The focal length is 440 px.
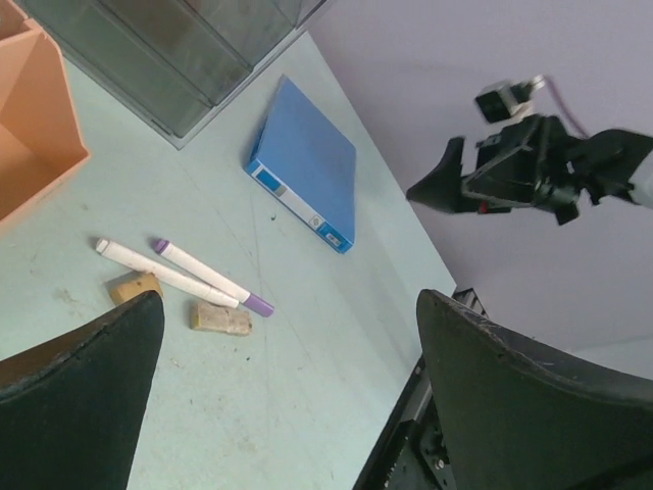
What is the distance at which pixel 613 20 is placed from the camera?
0.625 m

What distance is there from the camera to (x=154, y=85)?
0.355m

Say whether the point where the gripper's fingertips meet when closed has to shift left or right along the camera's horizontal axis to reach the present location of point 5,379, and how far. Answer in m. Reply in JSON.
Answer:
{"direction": "left", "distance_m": 0.043}

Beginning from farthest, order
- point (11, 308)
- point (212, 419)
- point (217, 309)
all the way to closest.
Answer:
point (217, 309) > point (212, 419) > point (11, 308)

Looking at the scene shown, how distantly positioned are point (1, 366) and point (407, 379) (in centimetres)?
51.0

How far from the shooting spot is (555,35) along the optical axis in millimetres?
657

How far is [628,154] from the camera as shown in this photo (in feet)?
1.608

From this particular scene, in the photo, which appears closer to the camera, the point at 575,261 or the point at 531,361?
the point at 531,361

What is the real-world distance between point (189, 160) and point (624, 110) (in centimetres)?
61.4

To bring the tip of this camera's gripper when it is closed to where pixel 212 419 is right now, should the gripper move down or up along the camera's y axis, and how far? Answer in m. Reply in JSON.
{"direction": "down", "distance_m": 0.110}

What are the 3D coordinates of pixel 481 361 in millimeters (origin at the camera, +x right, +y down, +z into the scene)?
(35, 26, 101)

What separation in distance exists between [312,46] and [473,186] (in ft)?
1.424

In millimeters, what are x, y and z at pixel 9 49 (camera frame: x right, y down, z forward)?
(-167, -104, 218)

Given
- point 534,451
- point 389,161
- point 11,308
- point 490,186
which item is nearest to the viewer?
point 534,451

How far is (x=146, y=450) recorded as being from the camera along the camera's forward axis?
27.1 centimetres

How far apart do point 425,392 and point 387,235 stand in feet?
0.753

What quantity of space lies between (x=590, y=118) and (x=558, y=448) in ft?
2.386

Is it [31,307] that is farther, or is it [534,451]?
[31,307]

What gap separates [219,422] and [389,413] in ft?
0.747

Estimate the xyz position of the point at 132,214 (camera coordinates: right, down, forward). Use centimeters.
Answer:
(-15.3, -2.4, 33.4)

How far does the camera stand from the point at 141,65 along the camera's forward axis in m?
0.344

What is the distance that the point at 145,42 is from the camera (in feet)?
1.082

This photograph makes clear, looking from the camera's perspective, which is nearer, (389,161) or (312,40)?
(312,40)

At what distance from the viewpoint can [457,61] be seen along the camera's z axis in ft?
2.369

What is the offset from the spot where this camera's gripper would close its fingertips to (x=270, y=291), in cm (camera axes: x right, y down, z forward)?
(-4.1, 2.6, 27.2)

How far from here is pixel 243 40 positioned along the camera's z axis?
12.70 inches

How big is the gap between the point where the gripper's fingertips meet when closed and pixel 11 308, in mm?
197
